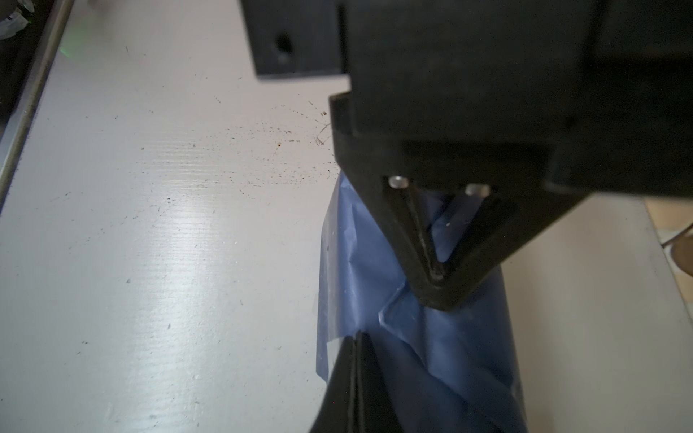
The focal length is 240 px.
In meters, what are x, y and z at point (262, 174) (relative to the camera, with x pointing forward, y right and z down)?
(0.249, -0.092, -0.036)

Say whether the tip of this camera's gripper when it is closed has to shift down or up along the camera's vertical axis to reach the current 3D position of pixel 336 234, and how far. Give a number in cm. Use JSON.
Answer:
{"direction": "up", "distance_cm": 4.0}

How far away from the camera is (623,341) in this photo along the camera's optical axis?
0.897 feet

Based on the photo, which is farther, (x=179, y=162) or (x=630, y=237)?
(x=630, y=237)

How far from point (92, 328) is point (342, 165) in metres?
0.25

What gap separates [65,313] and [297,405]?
193 mm

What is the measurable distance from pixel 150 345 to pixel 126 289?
4.8 centimetres

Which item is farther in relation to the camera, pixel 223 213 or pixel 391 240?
pixel 223 213

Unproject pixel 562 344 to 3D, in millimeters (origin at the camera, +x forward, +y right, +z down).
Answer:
(259, 225, 132)

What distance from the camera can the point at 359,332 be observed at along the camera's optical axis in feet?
0.31

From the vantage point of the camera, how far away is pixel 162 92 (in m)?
0.26

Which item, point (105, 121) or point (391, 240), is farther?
point (105, 121)

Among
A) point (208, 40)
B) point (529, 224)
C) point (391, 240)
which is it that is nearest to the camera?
point (529, 224)

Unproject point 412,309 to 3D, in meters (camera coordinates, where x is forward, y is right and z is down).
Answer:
(0.107, 0.027, 0.040)

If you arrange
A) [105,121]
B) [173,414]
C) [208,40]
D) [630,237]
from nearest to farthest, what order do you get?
[173,414] → [105,121] → [208,40] → [630,237]

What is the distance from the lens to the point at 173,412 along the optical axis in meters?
0.18

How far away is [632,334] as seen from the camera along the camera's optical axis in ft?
0.91

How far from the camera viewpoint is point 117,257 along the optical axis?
0.21 m

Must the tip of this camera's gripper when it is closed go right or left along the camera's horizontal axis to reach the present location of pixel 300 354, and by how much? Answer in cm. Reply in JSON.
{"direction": "left", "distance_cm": 4.6}

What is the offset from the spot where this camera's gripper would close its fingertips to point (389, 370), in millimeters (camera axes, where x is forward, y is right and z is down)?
(3, 15, 9)

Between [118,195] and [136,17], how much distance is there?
202 mm

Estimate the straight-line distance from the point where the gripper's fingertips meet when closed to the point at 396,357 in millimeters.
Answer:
19

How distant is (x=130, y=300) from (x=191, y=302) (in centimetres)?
4.6

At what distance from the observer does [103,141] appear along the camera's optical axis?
0.23 m

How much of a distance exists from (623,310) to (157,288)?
19.35 inches

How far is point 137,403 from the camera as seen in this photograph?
183 millimetres

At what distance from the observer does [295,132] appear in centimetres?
26.9
